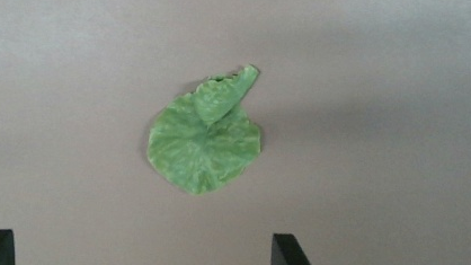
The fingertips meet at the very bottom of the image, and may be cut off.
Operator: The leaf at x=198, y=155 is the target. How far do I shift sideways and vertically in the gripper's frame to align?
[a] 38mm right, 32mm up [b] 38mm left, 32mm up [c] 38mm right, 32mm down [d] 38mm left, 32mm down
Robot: c
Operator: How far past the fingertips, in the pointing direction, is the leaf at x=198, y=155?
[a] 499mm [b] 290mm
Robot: b
